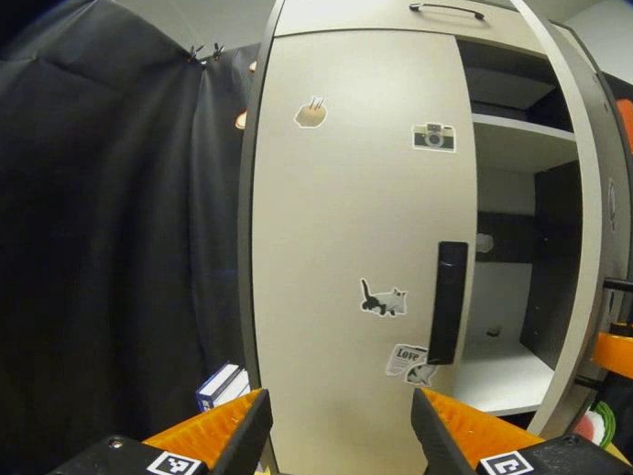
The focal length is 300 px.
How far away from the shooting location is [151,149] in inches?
27.27

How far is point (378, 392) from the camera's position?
31.4cm

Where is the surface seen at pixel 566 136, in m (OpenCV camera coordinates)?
(0.349, -0.182, 0.282)

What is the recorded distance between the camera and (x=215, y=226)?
84.6 centimetres

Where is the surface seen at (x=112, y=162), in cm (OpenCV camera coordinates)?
(-49.9, -22.0, 56.7)

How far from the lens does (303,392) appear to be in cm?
33.7

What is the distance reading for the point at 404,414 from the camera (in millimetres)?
308

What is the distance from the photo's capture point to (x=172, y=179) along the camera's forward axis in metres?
0.786

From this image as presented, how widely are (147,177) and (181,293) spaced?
40.2 cm

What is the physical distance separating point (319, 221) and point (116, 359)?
681 millimetres

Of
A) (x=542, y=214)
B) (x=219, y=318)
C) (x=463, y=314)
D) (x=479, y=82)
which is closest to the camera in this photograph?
(x=463, y=314)

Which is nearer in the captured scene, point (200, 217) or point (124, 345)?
point (124, 345)

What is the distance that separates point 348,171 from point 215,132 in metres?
0.703

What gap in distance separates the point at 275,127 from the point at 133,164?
52.9 centimetres

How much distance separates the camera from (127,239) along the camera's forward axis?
64.0 cm

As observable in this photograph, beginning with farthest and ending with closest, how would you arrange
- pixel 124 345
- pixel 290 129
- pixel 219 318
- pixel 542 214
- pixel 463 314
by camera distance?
pixel 219 318 > pixel 124 345 > pixel 542 214 > pixel 290 129 > pixel 463 314

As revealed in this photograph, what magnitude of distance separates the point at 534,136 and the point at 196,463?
1.619 feet

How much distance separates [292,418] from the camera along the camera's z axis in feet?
1.127

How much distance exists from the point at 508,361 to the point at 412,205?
460mm

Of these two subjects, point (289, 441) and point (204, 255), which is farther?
point (204, 255)

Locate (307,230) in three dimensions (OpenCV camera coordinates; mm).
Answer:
(-10, -9, 326)

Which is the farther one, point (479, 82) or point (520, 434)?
point (479, 82)

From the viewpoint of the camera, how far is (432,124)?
0.289 meters
